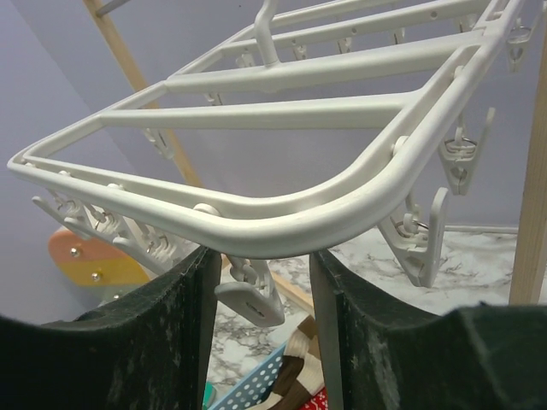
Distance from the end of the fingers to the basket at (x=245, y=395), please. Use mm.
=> Roughly 425 mm
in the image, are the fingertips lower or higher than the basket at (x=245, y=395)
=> Higher
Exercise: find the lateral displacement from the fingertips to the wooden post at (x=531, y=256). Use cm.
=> 16 cm right
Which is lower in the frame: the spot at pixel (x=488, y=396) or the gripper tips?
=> The spot at pixel (x=488, y=396)
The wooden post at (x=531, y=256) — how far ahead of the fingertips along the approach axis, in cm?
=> Roughly 2 cm
